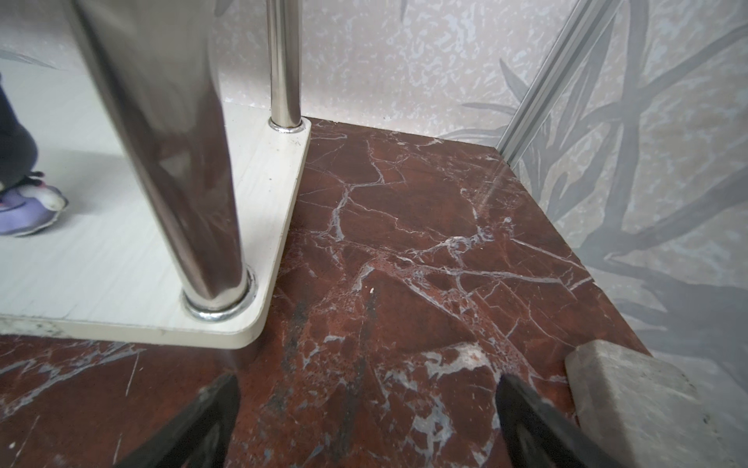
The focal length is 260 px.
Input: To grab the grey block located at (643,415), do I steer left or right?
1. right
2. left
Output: 1
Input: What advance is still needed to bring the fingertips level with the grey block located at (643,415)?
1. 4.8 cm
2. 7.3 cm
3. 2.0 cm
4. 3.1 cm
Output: 4
